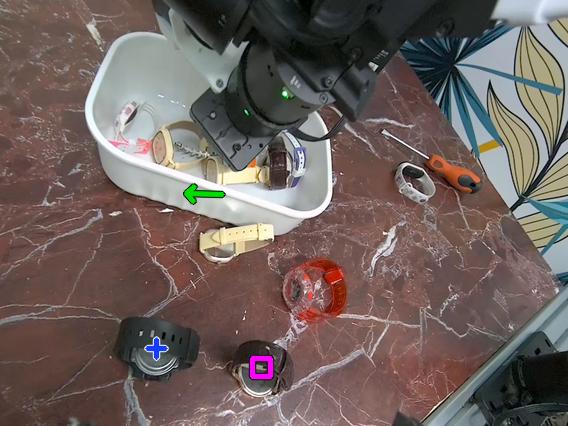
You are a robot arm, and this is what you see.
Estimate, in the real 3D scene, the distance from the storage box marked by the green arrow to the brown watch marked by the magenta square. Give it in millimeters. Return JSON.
{"result_mm": 163}
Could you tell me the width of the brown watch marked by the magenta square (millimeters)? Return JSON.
{"result_mm": 52}
